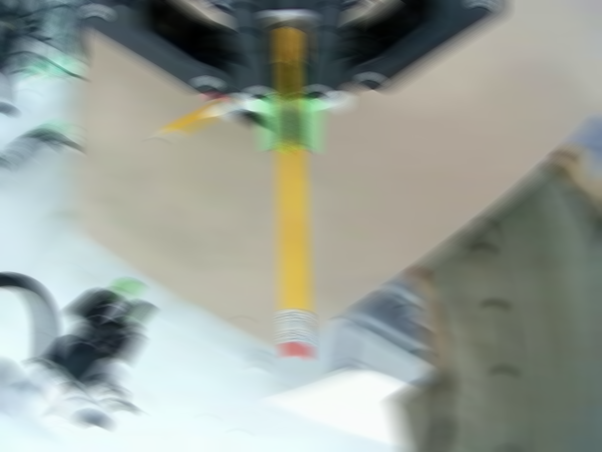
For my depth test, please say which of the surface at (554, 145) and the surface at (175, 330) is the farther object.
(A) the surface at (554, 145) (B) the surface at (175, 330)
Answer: (B)
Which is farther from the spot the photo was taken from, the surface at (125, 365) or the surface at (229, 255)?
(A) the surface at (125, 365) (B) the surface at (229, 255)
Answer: (A)
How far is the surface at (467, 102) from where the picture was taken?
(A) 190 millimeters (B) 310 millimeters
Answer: (B)
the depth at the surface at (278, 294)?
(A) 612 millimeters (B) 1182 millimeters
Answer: (A)
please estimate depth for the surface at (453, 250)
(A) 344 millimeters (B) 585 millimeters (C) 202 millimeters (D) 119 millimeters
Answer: (B)
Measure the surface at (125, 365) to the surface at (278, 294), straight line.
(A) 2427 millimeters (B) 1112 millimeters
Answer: (B)
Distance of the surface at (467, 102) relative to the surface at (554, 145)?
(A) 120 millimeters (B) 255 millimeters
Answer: (A)
